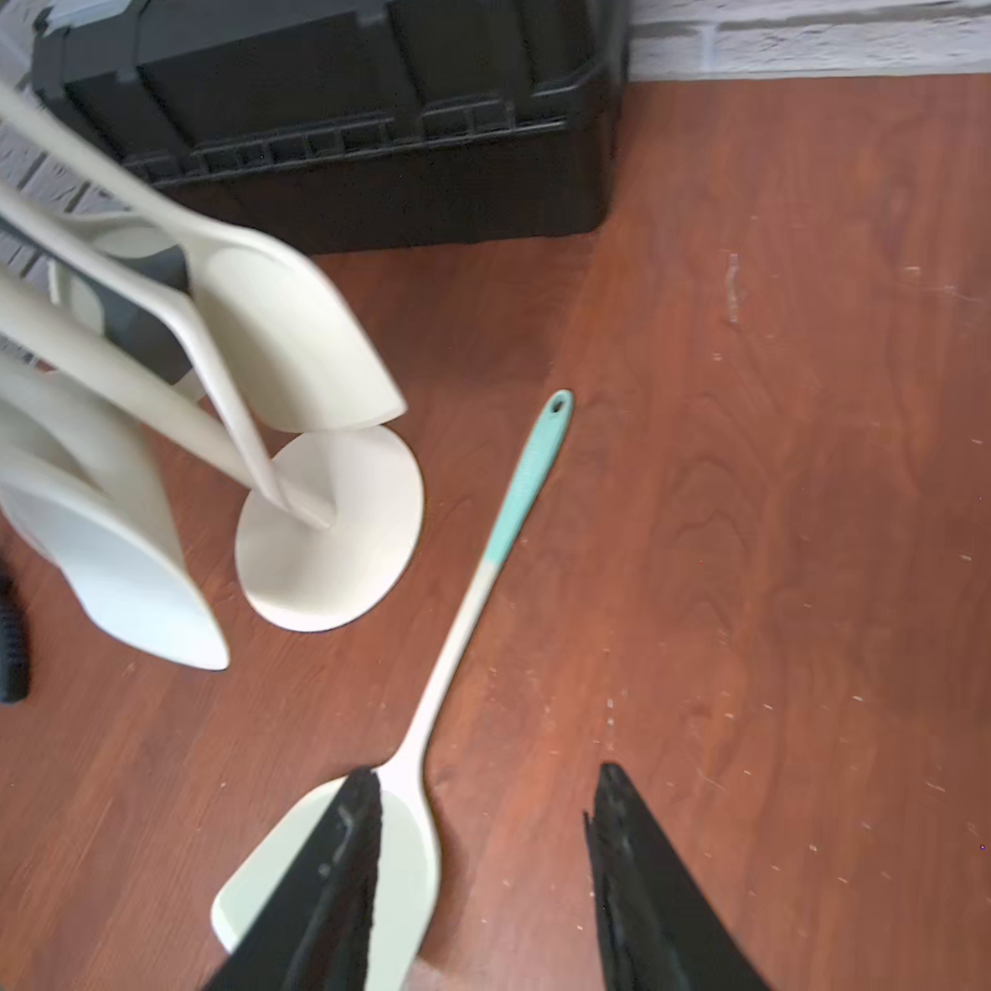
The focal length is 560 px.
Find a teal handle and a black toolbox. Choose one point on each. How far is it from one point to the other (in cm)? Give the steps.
Teal handle: pixel (546, 437), depth ≈ 34.4 cm
Black toolbox: pixel (340, 116), depth ≈ 35.4 cm
Offset in the image plane ≈ 22.7 cm
Depth offset = 35.4 − 34.4 = 1.0 cm
Total distance = √(offset in the image plane² + depth offset²) = √(22.7² + 1.0²) = 22.7 cm
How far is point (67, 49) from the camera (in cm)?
38.1
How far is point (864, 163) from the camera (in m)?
0.363
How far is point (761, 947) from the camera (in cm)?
23.3
